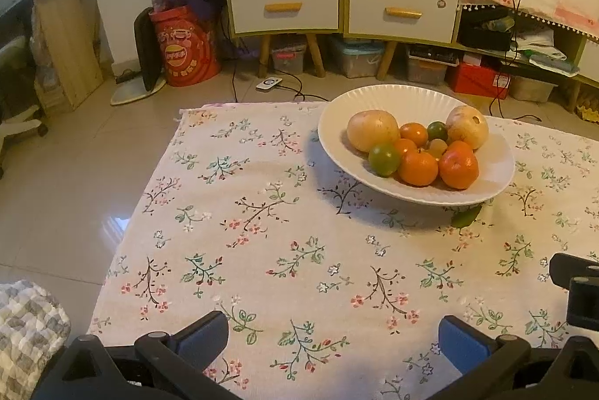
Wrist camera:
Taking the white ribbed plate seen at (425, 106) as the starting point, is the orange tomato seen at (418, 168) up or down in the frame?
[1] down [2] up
1

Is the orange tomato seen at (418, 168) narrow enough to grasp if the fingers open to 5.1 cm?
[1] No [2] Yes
2

